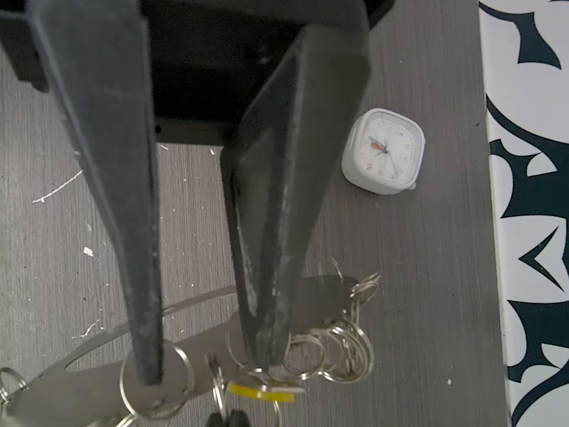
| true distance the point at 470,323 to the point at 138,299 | 58.6 cm. |
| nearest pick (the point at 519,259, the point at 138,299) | The point at 138,299. |
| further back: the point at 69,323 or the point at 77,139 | The point at 69,323. |
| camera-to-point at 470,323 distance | 55.2 cm. |
